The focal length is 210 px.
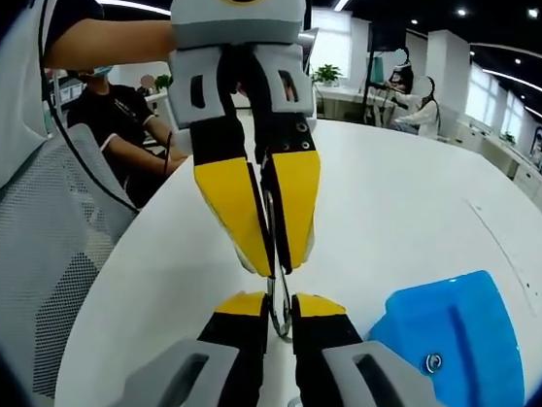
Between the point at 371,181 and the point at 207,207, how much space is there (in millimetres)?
265

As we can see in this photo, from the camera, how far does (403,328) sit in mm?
83

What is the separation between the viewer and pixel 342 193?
0.288 metres

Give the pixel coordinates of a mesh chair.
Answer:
(39, 285)

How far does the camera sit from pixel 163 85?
282.2cm

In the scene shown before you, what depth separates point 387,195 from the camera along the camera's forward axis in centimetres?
28.4

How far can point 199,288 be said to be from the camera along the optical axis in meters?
0.165

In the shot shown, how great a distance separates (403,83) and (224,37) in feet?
8.287

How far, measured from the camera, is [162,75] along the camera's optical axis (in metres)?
2.764

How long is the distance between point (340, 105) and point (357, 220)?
222.9 centimetres

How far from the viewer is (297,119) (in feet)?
0.292

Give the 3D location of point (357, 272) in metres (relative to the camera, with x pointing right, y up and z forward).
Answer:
(0.083, -0.067, 0.178)

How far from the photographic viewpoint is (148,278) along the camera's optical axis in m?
0.168

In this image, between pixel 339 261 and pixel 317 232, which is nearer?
pixel 339 261

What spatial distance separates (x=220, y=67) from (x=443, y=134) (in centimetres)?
255.4

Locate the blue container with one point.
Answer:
[459,318]

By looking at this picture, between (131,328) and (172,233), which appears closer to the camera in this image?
(131,328)

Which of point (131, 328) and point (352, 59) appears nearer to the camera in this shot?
point (131, 328)

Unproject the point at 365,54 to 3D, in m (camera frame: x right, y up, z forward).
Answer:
(1.846, 2.991, 2.991)
